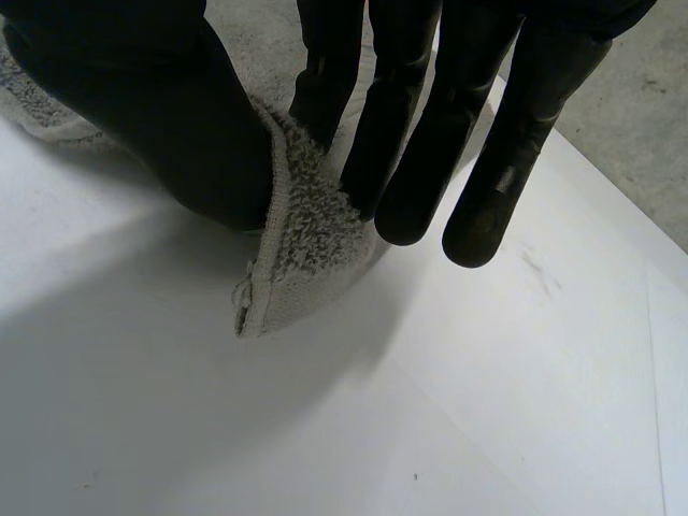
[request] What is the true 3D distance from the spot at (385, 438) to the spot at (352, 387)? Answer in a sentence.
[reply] It's about 21 mm.
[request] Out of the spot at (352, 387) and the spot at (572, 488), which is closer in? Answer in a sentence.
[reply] The nearer one is the spot at (352, 387).
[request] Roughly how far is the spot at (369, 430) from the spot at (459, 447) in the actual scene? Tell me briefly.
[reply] Close to 42 mm.
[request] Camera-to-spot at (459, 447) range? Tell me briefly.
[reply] Estimated at 165 mm.
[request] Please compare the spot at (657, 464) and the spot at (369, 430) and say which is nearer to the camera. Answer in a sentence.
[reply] I'd say the spot at (369, 430).
